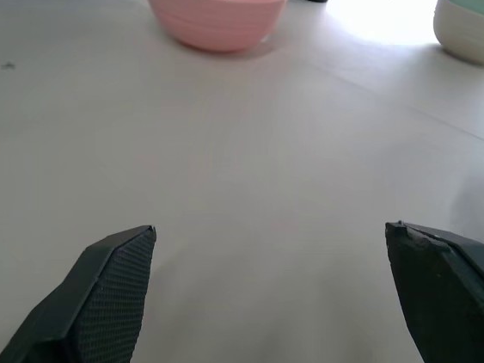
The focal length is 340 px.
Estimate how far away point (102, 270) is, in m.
0.069
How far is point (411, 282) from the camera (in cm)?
8.5
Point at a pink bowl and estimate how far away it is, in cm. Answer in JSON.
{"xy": [213, 20], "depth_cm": 26.4}
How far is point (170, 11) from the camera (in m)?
0.267
